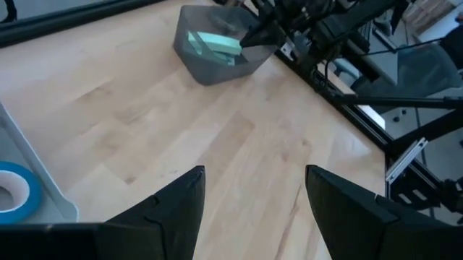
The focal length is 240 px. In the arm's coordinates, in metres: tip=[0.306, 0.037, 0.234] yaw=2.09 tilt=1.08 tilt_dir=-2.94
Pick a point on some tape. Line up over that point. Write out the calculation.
Tape: pixel (19, 181)
Where the gripper would land: (141, 254)
Offset right in the image ≈ -0.137 m
Offset up in the image ≈ 0.051 m
Image right, in the arm's axes = (cos(yaw), sin(yaw)) = (cos(2.09), sin(2.09)) = (-0.496, 0.868)
Image up, in the arm's axes = (-sin(yaw), cos(yaw)) = (-0.868, -0.496)
Move = offset right × image right + offset up × image up = -0.137 × (-0.496, 0.868) + 0.051 × (-0.868, -0.496) = (0.024, -0.144) m
Target = tip + move = (0.306, 0.037) + (0.024, -0.144) = (0.330, -0.107) m
Length of the move = √(0.024² + (-0.144)²) = 0.146 m
Lined up before moving (within 0.02 m)? 0.146 ≥ 0.02, so no
